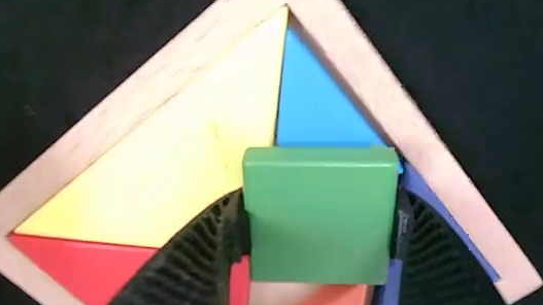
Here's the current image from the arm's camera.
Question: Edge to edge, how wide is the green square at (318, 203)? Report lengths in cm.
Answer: 3.9 cm

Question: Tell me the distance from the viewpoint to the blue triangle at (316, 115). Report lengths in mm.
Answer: 133 mm

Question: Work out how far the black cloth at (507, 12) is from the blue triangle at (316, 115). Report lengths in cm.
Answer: 5.9 cm

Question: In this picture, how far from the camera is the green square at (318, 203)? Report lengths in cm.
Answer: 12.5 cm

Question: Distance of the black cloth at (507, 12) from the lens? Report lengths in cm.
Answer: 12.7 cm

